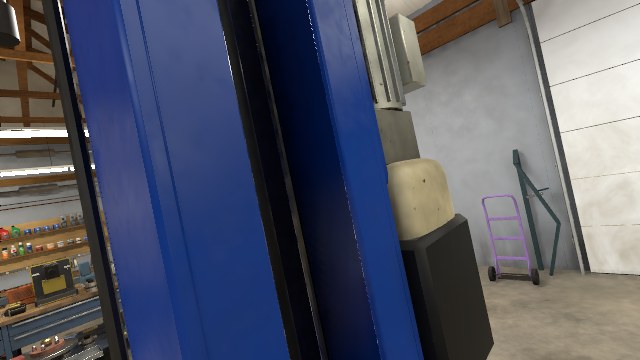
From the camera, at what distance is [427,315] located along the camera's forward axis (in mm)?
426

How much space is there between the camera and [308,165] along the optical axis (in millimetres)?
528

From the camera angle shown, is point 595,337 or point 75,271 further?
point 75,271

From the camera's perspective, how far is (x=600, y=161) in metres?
3.011

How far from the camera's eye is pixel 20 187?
17.489 feet

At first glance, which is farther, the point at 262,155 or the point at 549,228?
the point at 549,228

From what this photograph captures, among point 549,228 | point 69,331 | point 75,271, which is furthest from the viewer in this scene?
point 75,271

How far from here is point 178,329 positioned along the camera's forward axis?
0.706ft

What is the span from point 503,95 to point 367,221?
4.056m

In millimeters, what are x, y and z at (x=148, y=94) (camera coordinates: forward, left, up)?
(223, 133, 66)

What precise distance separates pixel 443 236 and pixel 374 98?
0.261m

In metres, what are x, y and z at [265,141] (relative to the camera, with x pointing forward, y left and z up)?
(0.533, 0.101, 0.071)

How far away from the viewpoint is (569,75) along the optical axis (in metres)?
3.089

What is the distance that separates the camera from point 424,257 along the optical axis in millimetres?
427

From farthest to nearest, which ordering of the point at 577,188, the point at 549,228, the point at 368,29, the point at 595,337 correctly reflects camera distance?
the point at 549,228, the point at 577,188, the point at 595,337, the point at 368,29

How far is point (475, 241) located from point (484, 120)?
5.477ft

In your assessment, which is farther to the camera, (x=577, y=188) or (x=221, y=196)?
(x=577, y=188)

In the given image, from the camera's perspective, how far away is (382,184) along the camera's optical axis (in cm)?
42.9

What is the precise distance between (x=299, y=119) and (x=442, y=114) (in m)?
4.112

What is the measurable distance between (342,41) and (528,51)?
4.024 meters

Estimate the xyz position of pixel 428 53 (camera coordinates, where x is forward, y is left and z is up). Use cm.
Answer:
(415.6, -156.7, 182.7)

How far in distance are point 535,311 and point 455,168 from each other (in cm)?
198.9

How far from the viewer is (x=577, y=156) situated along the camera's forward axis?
3.130 metres
